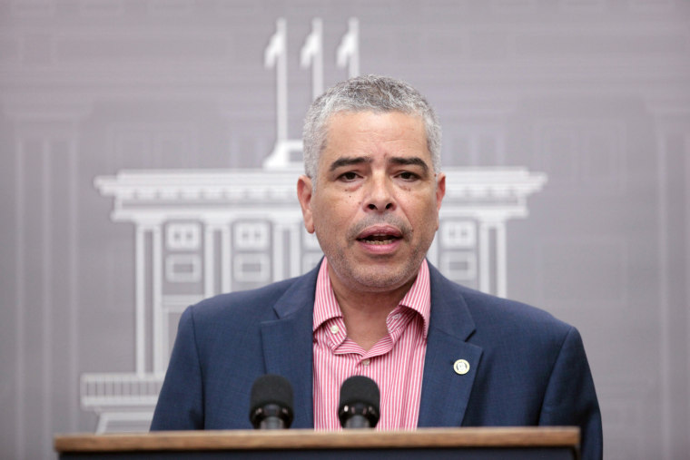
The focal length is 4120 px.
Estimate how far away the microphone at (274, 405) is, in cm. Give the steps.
Opposite edges: (271, 374), (271, 429)
Real size across the view ≈ 5.7 cm
Size in the image = 429 − 374 = 55 px
Distance = focal length × real size ÷ size in the image = 4120 × 5.7 ÷ 55 = 427.0 cm
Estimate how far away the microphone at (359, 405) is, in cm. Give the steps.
Opposite edges: (359, 375), (359, 428)
Real size across the view ≈ 5.5 cm
Size in the image = 428 − 375 = 53 px
Distance = focal length × real size ÷ size in the image = 4120 × 5.5 ÷ 53 = 427.5 cm
